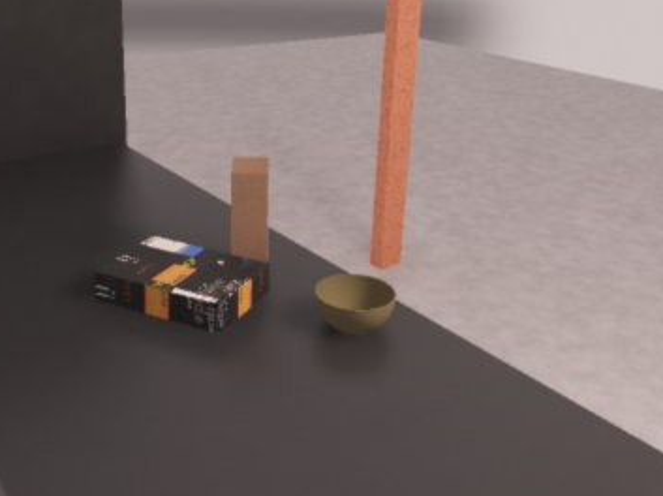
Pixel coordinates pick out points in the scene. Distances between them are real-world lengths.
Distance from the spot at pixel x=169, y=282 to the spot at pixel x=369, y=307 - 23 cm
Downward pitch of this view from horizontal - 24°
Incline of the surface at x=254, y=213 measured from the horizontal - 90°
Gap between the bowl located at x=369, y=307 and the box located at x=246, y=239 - 10 cm
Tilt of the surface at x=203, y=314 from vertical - 0°
